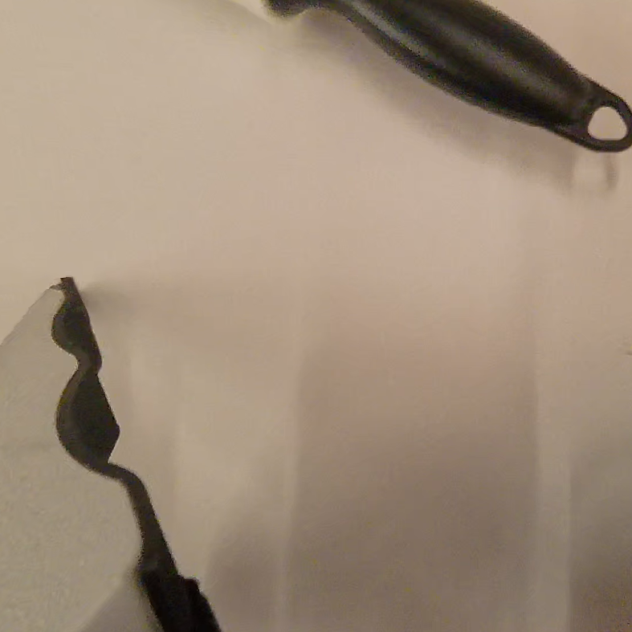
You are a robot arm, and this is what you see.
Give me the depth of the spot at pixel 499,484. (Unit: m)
0.131
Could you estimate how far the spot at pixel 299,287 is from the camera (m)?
0.146
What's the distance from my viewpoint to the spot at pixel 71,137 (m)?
0.162
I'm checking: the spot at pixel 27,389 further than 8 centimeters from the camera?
Yes.
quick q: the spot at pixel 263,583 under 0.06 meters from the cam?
No.
